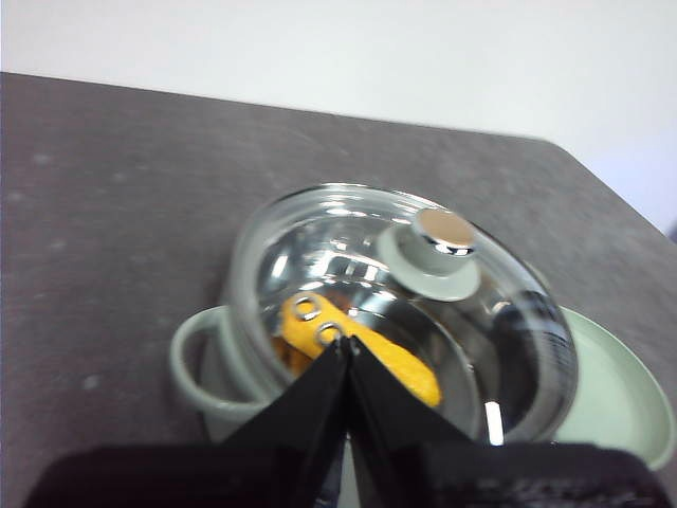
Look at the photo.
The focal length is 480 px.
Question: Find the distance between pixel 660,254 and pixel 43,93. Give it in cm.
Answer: about 95.8 cm

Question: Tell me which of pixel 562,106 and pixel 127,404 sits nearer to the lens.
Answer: pixel 127,404

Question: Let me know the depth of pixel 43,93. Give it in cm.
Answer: about 61.7 cm

